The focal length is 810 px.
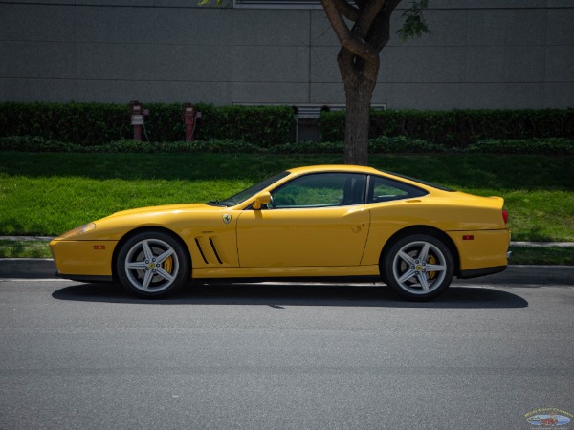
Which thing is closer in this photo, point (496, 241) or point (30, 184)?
point (496, 241)

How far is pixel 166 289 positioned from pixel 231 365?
2514mm

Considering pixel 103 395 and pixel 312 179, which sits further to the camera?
pixel 312 179

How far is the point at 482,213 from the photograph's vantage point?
8.06 metres

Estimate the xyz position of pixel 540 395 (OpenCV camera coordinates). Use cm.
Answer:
(156, 111, 500)

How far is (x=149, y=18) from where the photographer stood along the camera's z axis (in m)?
19.6

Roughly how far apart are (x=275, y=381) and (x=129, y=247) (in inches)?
124

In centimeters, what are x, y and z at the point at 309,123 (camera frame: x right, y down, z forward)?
(55, -223, 1989)

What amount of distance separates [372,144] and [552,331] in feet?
32.9

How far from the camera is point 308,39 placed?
64.8ft

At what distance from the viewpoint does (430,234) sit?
8.06 meters

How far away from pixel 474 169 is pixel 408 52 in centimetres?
559

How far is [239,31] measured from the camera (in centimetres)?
1969

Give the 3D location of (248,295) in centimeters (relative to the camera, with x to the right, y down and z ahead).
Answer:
(-40, 83, 835)

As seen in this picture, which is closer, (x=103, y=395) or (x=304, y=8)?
(x=103, y=395)

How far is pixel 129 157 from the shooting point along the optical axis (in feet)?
51.6

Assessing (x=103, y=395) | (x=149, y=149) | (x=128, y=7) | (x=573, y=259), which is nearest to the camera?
(x=103, y=395)

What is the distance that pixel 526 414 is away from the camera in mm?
4645

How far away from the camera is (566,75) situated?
19688mm

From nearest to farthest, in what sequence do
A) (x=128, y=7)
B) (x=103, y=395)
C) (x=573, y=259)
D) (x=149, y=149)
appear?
(x=103, y=395)
(x=573, y=259)
(x=149, y=149)
(x=128, y=7)

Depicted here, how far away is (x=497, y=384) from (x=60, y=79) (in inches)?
650

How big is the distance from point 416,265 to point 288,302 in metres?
1.31

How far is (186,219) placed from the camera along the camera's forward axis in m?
7.95
